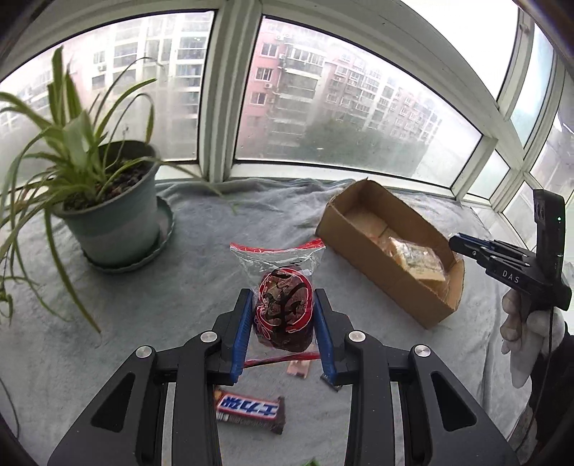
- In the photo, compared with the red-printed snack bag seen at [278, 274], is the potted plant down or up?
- Up.
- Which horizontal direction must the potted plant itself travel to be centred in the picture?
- Right.
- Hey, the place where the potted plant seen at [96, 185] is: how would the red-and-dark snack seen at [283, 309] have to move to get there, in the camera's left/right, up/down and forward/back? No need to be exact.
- Left by 20 cm, up by 9 cm and forward by 7 cm.
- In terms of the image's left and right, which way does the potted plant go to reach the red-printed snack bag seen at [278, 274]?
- Right.
